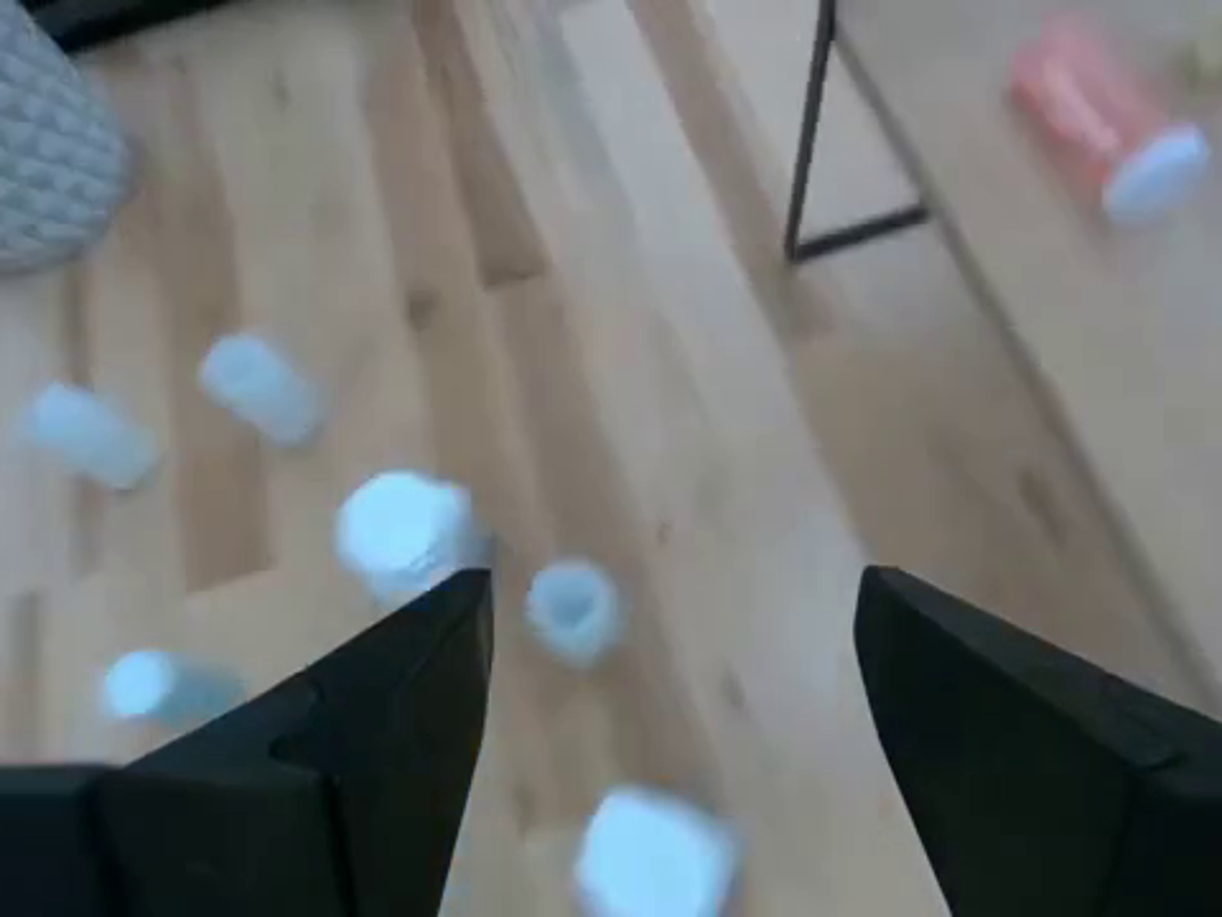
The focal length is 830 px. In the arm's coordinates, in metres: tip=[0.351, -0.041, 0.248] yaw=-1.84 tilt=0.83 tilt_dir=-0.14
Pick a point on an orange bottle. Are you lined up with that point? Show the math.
Orange bottle: at (1134, 151)
Going straight down, the gripper lands at: (718, 788)
Error right in the picture ≈ 0.140 m
Error up in the picture ≈ 0.166 m
Picture right, in the arm's axes = (cos(yaw), sin(yaw)) = (cos(-1.84), sin(-1.84)) = (-0.266, -0.964)
Picture up, in the arm's axes = (-sin(yaw), cos(yaw)) = (0.964, -0.266)
Move = error right × picture right + error up × picture up = 0.140 × (-0.266, -0.964) + 0.166 × (0.964, -0.266) = (0.123, -0.179) m
Goal = tip + move = (0.351, -0.041) + (0.123, -0.179) = (0.474, -0.220) m
Distance to move = √(0.123² + (-0.179)²) = 0.217 m
Lined up (within 0.02 m)? 0.217 ≥ 0.02, so no
